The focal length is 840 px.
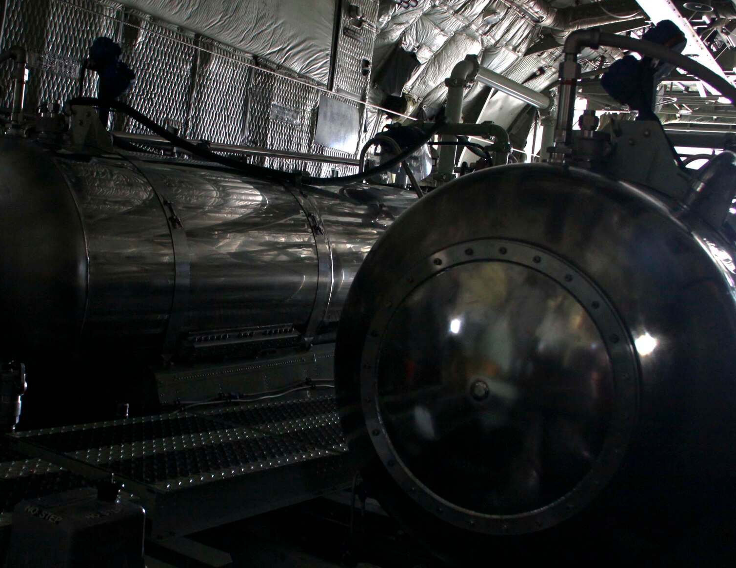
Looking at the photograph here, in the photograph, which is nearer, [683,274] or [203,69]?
[683,274]

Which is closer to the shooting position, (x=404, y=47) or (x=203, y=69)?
(x=203, y=69)

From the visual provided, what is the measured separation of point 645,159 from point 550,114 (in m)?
9.35

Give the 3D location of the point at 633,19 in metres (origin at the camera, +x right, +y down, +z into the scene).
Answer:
(2.95, -2.94, 9.42)

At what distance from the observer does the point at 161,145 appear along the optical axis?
4.90 m

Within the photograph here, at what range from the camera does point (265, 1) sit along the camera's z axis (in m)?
6.97

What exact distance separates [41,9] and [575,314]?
14.0 ft

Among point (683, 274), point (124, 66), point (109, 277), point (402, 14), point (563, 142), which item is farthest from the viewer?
point (402, 14)

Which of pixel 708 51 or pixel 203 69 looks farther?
pixel 708 51

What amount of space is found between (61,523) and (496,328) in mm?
1257

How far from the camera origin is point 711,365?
2212 millimetres

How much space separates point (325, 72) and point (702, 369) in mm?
6258

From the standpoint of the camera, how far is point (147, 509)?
8.82 feet

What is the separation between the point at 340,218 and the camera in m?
5.25

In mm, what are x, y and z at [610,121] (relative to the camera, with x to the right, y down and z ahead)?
(777, -522, 2717)

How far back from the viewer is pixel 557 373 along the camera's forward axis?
2.25 m

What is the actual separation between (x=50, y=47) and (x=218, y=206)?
1826 mm

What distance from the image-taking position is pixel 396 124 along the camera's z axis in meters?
6.50

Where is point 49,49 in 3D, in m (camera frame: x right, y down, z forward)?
(-2.02, -1.49, 5.22)

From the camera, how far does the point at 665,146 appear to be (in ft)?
8.78

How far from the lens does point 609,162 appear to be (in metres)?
2.76

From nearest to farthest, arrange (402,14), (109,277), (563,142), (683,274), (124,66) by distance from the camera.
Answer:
(683,274)
(563,142)
(109,277)
(124,66)
(402,14)

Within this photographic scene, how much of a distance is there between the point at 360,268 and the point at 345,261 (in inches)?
92.6
